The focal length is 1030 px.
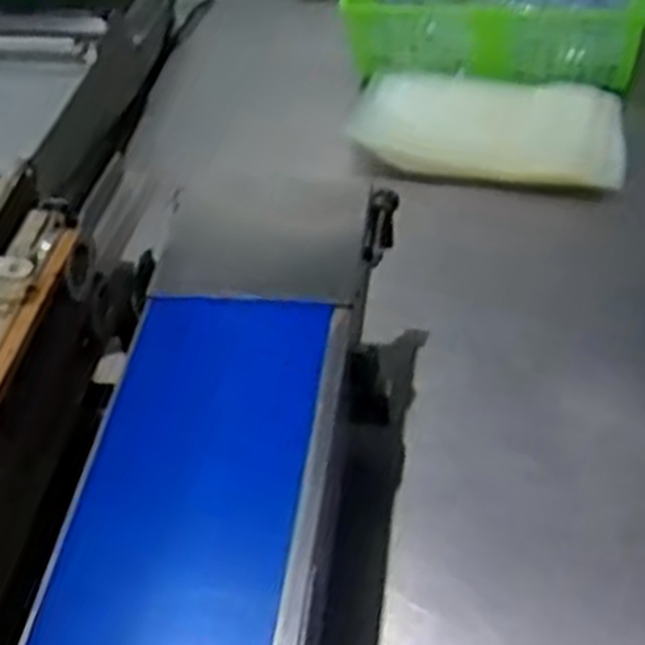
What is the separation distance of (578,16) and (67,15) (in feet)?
1.842

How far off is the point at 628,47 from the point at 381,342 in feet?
1.646

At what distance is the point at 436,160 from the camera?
1063 mm

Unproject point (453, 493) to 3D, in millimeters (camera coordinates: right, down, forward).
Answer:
(98, 127, 789)

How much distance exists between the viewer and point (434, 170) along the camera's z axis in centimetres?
106.1

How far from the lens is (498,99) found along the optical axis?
114.6cm

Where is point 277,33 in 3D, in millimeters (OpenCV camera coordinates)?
(-55, -358, 1260)

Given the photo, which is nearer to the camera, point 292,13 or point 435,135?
point 435,135

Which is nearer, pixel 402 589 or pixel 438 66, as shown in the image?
pixel 402 589

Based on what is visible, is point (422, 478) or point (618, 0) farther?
point (618, 0)

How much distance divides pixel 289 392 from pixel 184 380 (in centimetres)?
7.9

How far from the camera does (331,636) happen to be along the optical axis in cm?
81.3

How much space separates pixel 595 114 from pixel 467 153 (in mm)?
149

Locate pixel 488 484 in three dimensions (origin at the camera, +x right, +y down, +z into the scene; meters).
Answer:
(0.124, 0.121, 0.794)

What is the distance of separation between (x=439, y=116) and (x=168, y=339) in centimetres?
50.6

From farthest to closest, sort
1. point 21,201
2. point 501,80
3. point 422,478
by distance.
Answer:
1. point 501,80
2. point 422,478
3. point 21,201

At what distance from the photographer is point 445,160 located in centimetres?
106.4

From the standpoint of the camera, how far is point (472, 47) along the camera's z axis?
1149 millimetres

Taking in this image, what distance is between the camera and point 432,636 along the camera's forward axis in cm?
72.4

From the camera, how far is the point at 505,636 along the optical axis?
727mm

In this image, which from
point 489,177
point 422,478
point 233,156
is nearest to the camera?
point 422,478

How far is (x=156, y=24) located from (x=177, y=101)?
10.2 cm

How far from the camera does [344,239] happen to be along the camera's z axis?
1052mm
